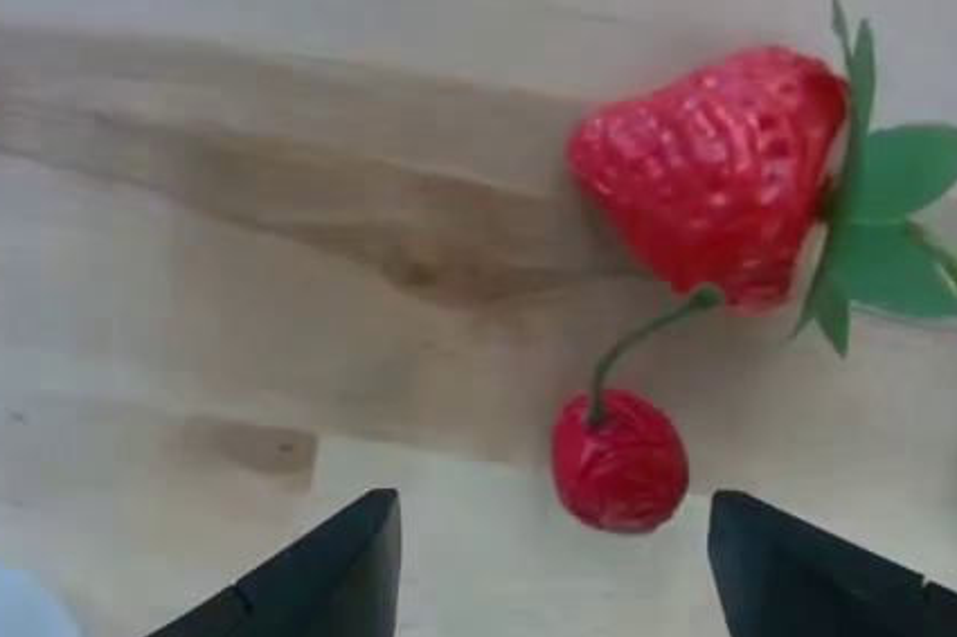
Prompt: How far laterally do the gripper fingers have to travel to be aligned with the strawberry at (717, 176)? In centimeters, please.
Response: Right by 1.3 centimeters.

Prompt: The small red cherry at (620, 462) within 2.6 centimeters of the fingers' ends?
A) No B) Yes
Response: B

